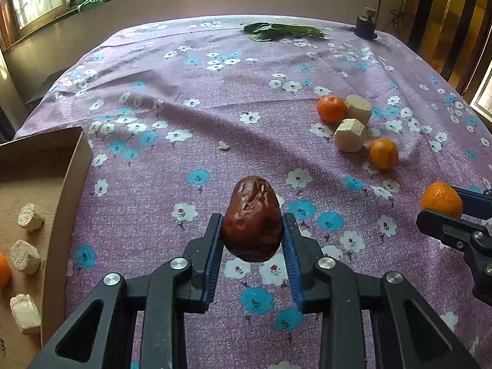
Prompt: Tell me how wide the large wrinkled red date located at (x=252, y=222) is. (Unit: meters) Just the number.
Response: 0.029

Prompt: Is the pale peeled chunk located at (x=350, y=133) or is the large wrinkled red date located at (x=252, y=222) the farther one from the camera?
Response: pale peeled chunk

Prompt: Determine the distance from the large wrinkled red date located at (x=252, y=222) to the pale peeled chunk located at (x=350, y=133). (Unit: meters) Just the number.
Response: 0.154

